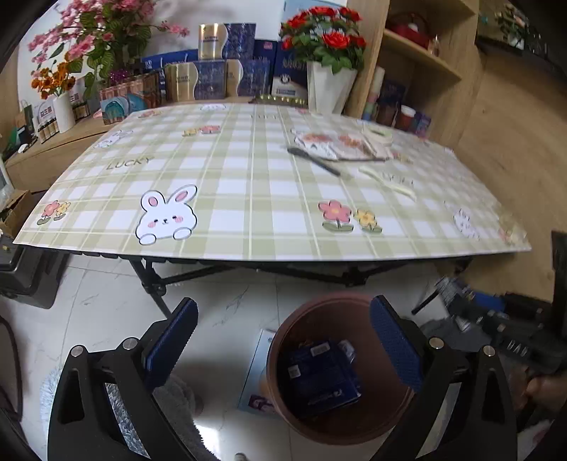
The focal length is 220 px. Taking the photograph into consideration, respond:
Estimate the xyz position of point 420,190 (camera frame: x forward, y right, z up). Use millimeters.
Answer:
(346, 260, 85)

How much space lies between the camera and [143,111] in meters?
0.503

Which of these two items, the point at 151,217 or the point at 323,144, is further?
the point at 323,144

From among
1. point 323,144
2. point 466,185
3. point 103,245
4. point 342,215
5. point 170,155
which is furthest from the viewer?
point 466,185

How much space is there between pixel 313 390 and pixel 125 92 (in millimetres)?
973

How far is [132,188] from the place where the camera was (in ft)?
0.800

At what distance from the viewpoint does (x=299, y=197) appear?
0.883ft

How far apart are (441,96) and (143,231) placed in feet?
3.673

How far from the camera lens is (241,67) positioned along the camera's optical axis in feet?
2.123

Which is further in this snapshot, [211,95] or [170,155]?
[211,95]

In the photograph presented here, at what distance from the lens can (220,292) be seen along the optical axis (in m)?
0.691

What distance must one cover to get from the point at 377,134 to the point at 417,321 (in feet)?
2.250

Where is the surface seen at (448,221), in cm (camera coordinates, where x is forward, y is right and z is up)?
(29.5, 28.6, 2.4)

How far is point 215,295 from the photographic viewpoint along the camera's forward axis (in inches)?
26.76

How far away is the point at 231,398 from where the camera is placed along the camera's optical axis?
0.458 meters

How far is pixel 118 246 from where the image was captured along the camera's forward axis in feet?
0.593

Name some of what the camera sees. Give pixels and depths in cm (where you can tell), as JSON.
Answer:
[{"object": "wooden shelf", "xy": [418, 60]}, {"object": "brown round bin", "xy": [280, 340], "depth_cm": 29.0}, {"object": "dark blue packet", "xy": [319, 376], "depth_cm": 35.2}]

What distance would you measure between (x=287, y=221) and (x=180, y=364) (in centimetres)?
55.7
